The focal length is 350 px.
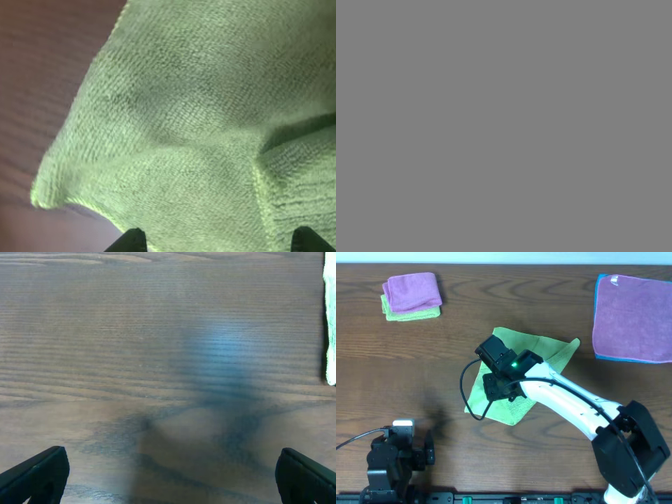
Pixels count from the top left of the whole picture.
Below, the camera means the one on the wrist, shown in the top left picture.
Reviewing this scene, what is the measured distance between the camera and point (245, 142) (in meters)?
0.154

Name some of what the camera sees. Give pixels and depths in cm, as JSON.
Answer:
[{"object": "green cloth", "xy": [304, 77], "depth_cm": 14.0}]

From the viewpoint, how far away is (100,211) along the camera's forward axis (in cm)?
18.8

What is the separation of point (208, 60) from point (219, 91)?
1.4cm

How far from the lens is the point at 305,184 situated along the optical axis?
5.88 inches

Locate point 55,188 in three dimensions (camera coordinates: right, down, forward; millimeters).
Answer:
(-55, 31, 181)

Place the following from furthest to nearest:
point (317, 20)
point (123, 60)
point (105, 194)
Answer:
1. point (105, 194)
2. point (123, 60)
3. point (317, 20)

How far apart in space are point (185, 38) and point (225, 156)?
0.185 feet

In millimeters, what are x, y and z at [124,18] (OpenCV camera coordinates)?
(-19, -47, 157)

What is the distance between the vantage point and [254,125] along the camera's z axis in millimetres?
152

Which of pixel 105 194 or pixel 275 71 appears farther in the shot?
pixel 105 194

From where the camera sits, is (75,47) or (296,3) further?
(75,47)

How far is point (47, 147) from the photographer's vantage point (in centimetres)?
18.9

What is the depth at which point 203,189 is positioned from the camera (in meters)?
0.167

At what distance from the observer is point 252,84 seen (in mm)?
148

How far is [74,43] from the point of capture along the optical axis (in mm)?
169

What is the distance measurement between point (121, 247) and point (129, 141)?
0.083 meters
